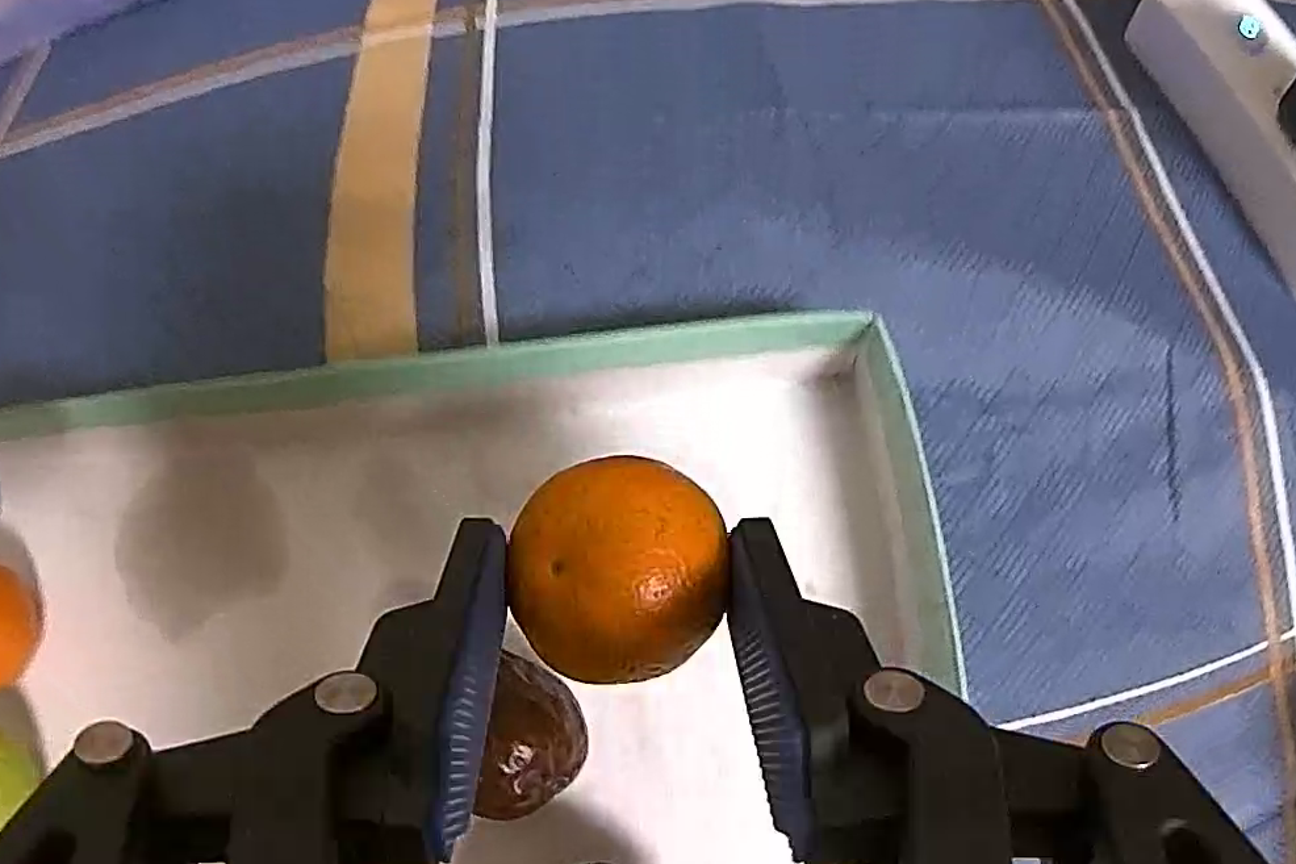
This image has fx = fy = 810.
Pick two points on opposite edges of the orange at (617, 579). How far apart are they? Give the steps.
Physical span ≈ 3.4 cm
Edges: (617, 455), (617, 681)
Span in the image = 681 - 455 = 226 px
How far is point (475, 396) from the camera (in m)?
0.18
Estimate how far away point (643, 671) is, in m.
0.11
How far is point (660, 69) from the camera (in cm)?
23.2
